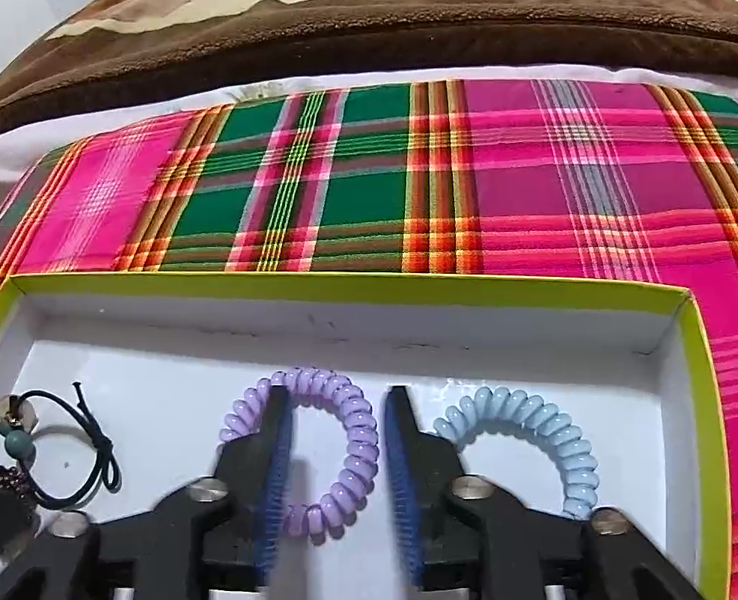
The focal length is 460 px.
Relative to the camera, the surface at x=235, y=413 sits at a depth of 14 centimetres.
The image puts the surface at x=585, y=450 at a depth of 12 centimetres.
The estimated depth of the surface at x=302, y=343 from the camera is 16 centimetres.
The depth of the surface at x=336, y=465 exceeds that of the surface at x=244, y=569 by 7 centimetres.
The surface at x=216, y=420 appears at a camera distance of 15 centimetres.
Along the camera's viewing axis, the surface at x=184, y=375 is 16 centimetres out.
